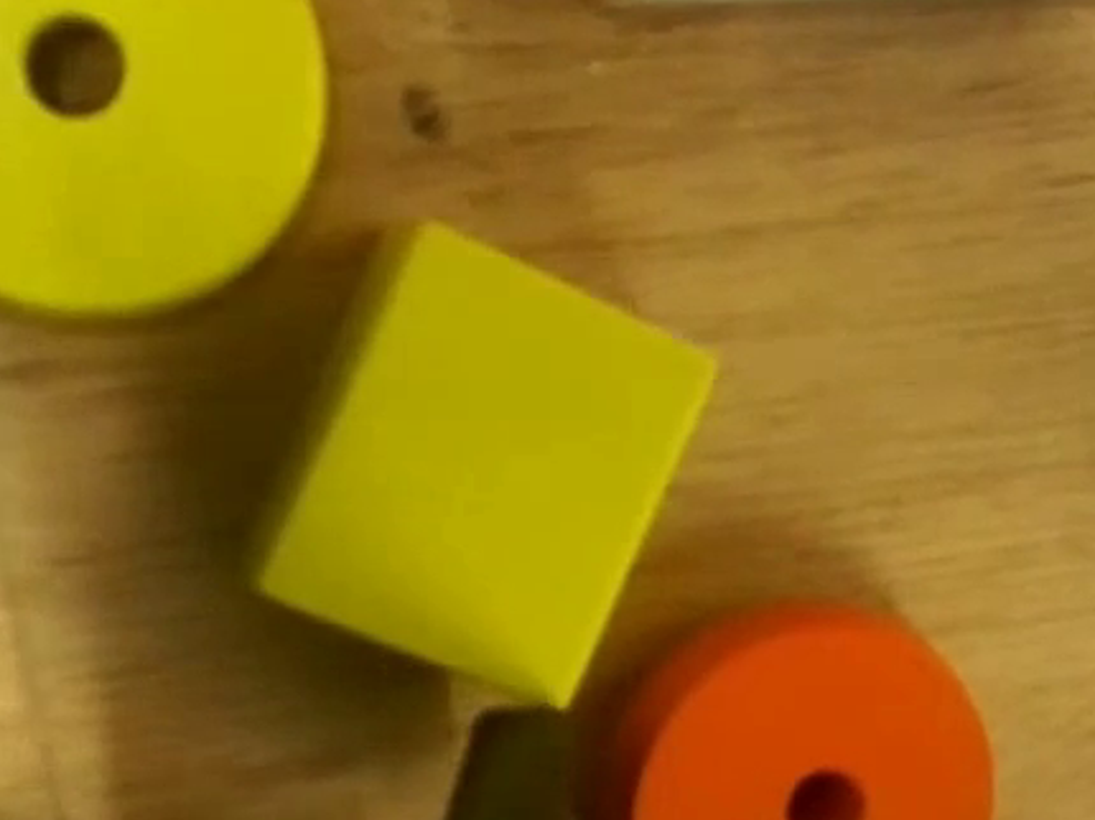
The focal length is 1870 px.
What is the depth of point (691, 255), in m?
0.17
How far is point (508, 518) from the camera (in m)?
0.15
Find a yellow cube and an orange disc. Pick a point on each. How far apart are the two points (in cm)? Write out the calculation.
Yellow cube: pixel (502, 416), depth: about 14.6 cm
Orange disc: pixel (798, 798), depth: about 17.5 cm
Difference in the image plane: about 4.2 cm
Depth difference = 17.5 - 14.6 = 2.9 cm
Distance = sqrt(difference in the image plane^2 + depth difference^2) = sqrt(4.2^2 + 2.9^2) = 5.1 cm
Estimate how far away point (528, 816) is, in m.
0.14
